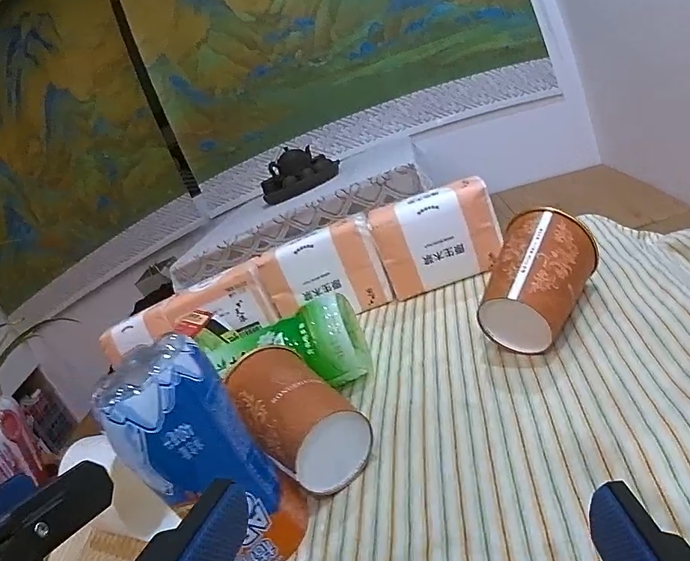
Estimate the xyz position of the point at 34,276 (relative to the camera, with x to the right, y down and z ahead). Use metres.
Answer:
(-1.654, -0.098, 2.046)

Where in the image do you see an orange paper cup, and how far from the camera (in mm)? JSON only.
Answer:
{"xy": [295, 428], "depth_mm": 230}

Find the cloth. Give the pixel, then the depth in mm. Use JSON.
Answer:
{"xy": [565, 473], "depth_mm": 190}

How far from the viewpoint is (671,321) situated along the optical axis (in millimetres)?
241

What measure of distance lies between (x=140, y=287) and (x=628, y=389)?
1.949 m

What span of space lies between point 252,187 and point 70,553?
164.7 cm

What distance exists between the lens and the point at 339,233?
425 mm

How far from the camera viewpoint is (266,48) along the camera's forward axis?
160.0cm

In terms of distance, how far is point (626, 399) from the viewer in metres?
0.208

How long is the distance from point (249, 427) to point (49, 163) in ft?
7.121

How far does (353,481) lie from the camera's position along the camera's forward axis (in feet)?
0.814

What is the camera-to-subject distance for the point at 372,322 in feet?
1.384

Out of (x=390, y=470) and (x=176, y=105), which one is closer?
(x=390, y=470)

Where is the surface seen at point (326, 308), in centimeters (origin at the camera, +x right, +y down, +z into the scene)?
(-1.3, 1.9, 32.5)

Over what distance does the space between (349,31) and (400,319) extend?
1.503 m

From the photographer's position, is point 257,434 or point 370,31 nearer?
point 257,434

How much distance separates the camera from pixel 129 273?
1995 mm

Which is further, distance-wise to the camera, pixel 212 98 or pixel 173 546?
pixel 212 98

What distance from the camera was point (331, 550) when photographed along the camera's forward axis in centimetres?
20.8
